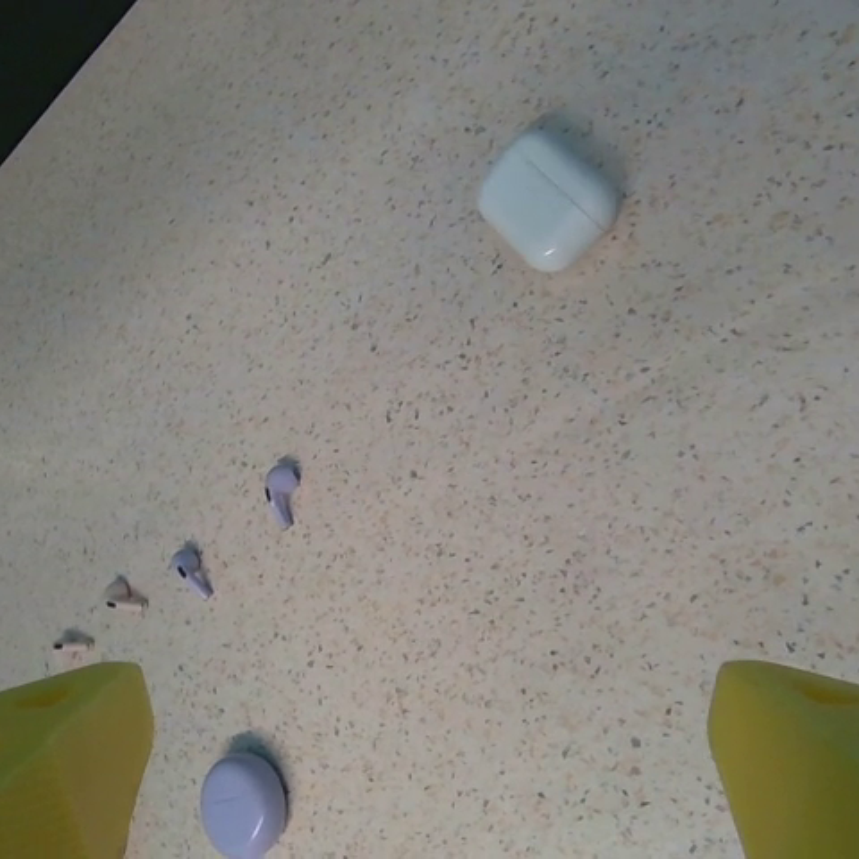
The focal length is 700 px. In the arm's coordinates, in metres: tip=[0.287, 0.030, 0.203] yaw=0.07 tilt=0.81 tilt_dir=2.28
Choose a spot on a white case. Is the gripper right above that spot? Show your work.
White case: pixel (548, 199)
Going straight down, the gripper lands at: (709, 603)
Gap right in the picture ≈ -0.045 m
Gap up in the picture ≈ 0.159 m
Picture right, in the arm's axes = (cos(yaw), sin(yaw)) = (cos(0.07), sin(0.07)) = (0.998, 0.070)
Picture up, in the arm's axes = (-sin(yaw), cos(yaw)) = (-0.070, 0.998)
Move = gap right × picture right + gap up × picture up = -0.045 × (0.998, 0.070) + 0.159 × (-0.070, 0.998) = (-0.056, 0.156) m
Goal = tip + move = (0.287, 0.030) + (-0.056, 0.156) = (0.231, 0.186) m
Distance to move = √((-0.056)² + 0.156²) = 0.166 m
Lined up (within 0.02 m)? 0.166 ≥ 0.02, so no
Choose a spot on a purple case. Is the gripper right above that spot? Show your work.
Purple case: pixel (240, 806)
Going straight down, the gripper lands at: (709, 603)
Gap right in the picture ≈ -0.219 m
Gap up in the picture ≈ -0.103 m
Picture right, in the arm's axes = (cos(yaw), sin(yaw)) = (cos(0.07), sin(0.07)) = (0.998, 0.070)
Picture up, in the arm's axes = (-sin(yaw), cos(yaw)) = (-0.070, 0.998)
Move = gap right × picture right + gap up × picture up = -0.219 × (0.998, 0.070) + (-0.103) × (-0.070, 0.998) = (-0.211, -0.118) m
Goal = tip + move = (0.287, 0.030) + (-0.211, -0.118) = (0.076, -0.088) m
Distance to move = √((-0.211)² + (-0.118)²) = 0.242 m
Lined up (within 0.02 m)? 0.242 ≥ 0.02, so no
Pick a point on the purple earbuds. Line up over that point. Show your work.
Purple earbuds: pixel (281, 485)
Going straight down, the gripper lands at: (709, 603)
Gap right in the picture ≈ -0.201 m
Gap up in the picture ≈ 0.053 m
Picture right, in the arm's axes = (cos(yaw), sin(yaw)) = (cos(0.07), sin(0.07)) = (0.998, 0.070)
Picture up, in the arm's axes = (-sin(yaw), cos(yaw)) = (-0.070, 0.998)
Move = gap right × picture right + gap up × picture up = -0.201 × (0.998, 0.070) + 0.053 × (-0.070, 0.998) = (-0.204, 0.039) m
Goal = tip + move = (0.287, 0.030) + (-0.204, 0.039) = (0.083, 0.069) m
Distance to move = √((-0.204)² + 0.039²) = 0.208 m
Already lined up (within 0.02 m)? 0.208 ≥ 0.02, so no
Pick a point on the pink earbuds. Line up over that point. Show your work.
Pink earbuds: pixel (119, 593)
Going straight down, the gripper lands at: (709, 603)
Gap right in the picture ≈ -0.338 m
Gap up in the picture ≈ -0.004 m
Picture right, in the arm's axes = (cos(yaw), sin(yaw)) = (cos(0.07), sin(0.07)) = (0.998, 0.070)
Picture up, in the arm's axes = (-sin(yaw), cos(yaw)) = (-0.070, 0.998)
Move = gap right × picture right + gap up × picture up = -0.338 × (0.998, 0.070) + (-0.004) × (-0.070, 0.998) = (-0.337, -0.028) m
Goal = tip + move = (0.287, 0.030) + (-0.337, -0.028) = (-0.050, 0.002) m
Distance to move = √((-0.337)² + (-0.028)²) = 0.338 m
Already lined up (within 0.02 m)? 0.338 ≥ 0.02, so no
